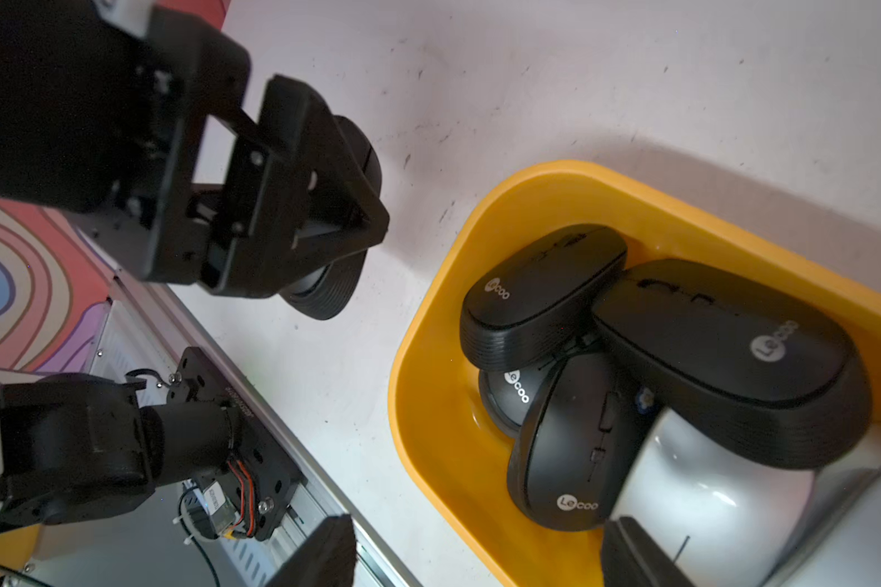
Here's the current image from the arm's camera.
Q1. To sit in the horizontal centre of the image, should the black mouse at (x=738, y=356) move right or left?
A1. Left

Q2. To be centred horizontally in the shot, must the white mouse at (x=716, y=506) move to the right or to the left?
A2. Left

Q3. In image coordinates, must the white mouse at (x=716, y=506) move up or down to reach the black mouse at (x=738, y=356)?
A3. Up

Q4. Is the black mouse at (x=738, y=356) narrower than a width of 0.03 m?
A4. Nope

